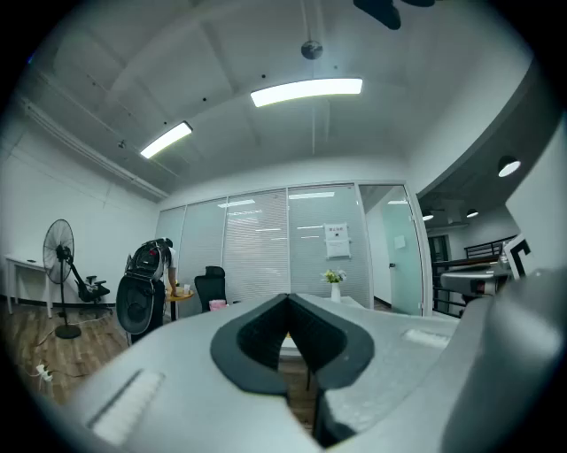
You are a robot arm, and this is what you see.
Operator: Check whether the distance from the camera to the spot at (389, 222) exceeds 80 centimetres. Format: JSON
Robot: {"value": true}
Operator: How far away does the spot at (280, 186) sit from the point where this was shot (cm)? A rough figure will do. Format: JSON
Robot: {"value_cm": 209}
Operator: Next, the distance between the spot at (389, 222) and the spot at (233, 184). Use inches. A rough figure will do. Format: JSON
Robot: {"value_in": 108}
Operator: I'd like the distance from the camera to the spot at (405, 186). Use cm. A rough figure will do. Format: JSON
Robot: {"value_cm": 177}
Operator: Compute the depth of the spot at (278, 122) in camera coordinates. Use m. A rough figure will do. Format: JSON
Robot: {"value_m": 2.04}
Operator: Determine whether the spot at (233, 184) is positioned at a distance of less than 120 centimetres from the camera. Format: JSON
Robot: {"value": false}
